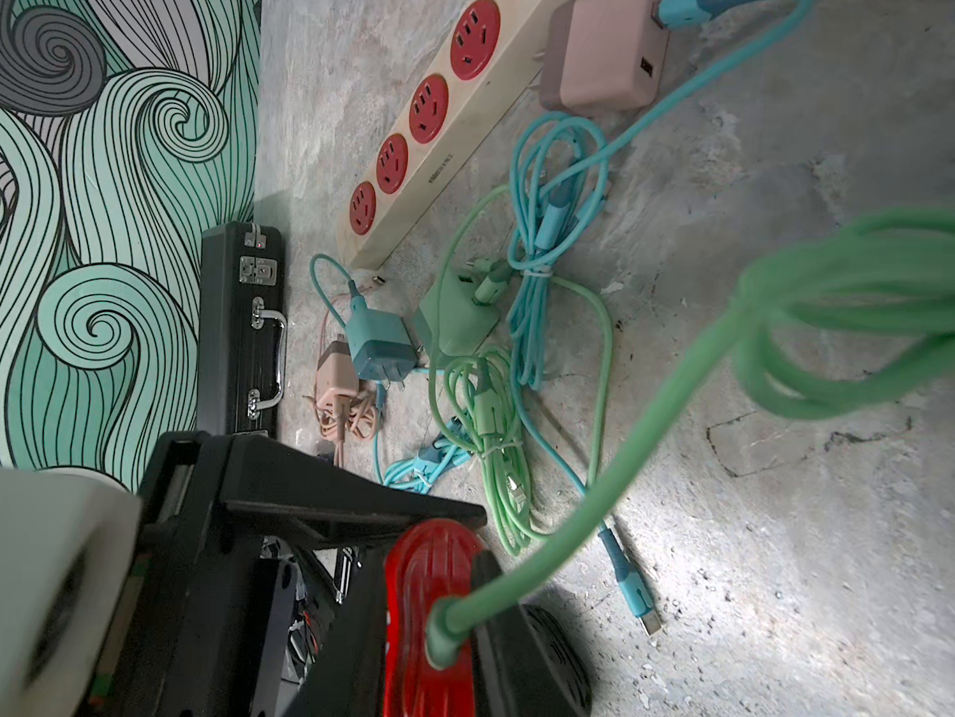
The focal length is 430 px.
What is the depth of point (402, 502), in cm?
13.6
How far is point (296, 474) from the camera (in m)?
0.132
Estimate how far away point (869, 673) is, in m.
0.134
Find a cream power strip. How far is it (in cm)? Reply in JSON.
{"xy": [434, 117], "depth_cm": 25.8}
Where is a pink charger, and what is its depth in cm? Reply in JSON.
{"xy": [602, 49], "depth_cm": 18.0}
